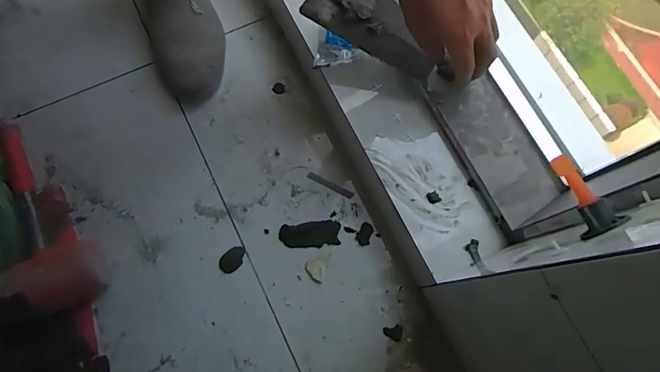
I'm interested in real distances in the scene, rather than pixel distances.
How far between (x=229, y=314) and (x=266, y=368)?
85mm

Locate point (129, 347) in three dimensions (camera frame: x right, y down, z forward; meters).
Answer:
(-0.260, 0.209, 0.560)

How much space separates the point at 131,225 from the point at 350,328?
1.095 feet

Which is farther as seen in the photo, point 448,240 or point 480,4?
point 448,240

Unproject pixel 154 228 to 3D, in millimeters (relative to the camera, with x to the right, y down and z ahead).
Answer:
(-244, 60, 605)

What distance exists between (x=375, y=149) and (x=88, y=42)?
499 millimetres

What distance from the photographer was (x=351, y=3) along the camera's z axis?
1.718 ft

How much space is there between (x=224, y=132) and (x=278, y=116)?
0.08 m

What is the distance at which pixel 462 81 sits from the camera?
502mm

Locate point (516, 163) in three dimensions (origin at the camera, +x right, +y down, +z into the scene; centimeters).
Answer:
(22.6, -2.7, 52.3)

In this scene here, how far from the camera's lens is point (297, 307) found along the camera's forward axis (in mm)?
581

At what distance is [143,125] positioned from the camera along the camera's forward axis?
65.3 centimetres

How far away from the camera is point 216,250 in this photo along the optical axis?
598 millimetres

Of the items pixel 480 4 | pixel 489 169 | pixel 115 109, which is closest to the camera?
pixel 480 4

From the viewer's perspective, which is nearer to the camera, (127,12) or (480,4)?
(480,4)

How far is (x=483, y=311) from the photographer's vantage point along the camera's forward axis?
55.5 centimetres

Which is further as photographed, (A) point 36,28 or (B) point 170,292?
(A) point 36,28

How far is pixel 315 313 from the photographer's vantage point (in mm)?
580

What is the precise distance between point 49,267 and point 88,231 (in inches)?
2.95

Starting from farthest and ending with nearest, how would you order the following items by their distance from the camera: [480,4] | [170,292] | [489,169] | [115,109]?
1. [115,109]
2. [170,292]
3. [489,169]
4. [480,4]

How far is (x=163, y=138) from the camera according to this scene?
0.65 m

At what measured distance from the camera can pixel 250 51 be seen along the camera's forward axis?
676 millimetres

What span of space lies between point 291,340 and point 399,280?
6.51 inches
